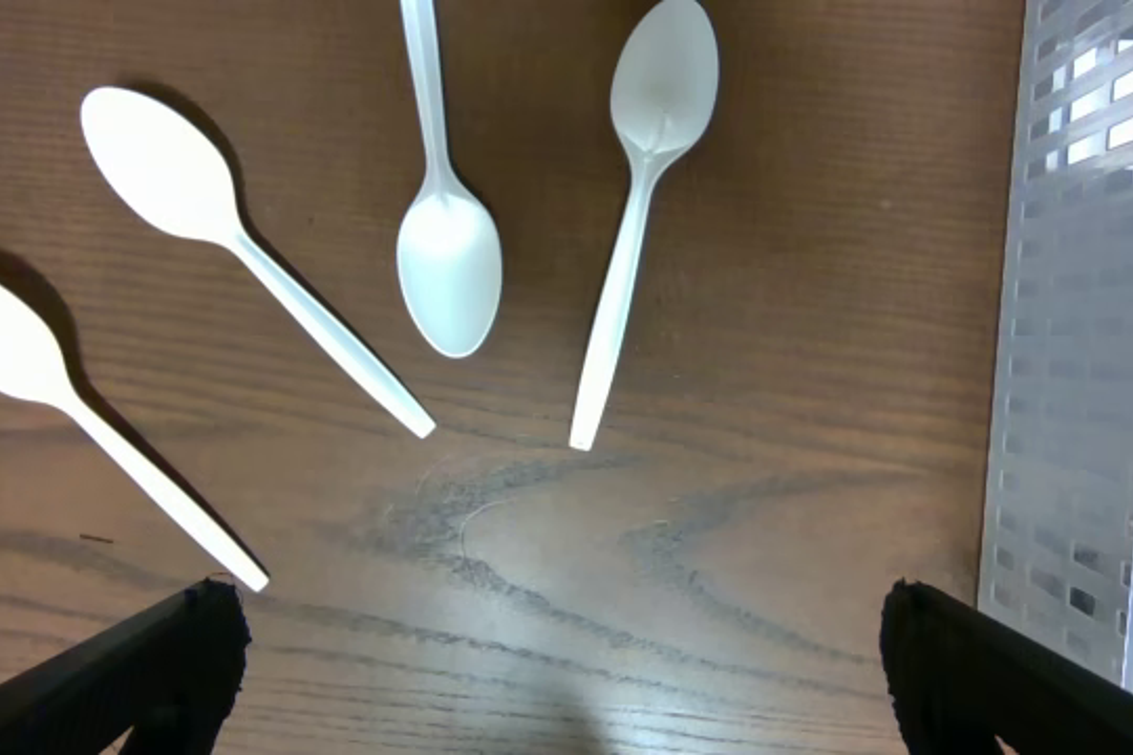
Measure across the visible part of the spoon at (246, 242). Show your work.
Real size ≈ 14.9 cm
Edges: (86, 99), (398, 379)
Size in the image = √((398 - 86)² + (379 - 99)²) = 419 px
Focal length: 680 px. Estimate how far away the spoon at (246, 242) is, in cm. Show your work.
Distance = focal length × real size / size in the image = 680 × 14.9 / 419 = 24.2 cm
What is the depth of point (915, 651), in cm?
8.7
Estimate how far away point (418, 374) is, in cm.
25.6
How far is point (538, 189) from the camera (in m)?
0.251
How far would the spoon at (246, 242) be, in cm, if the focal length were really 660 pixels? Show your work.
Distance = focal length × real size / size in the image = 660 × 14.9 / 419 = 23.5 cm
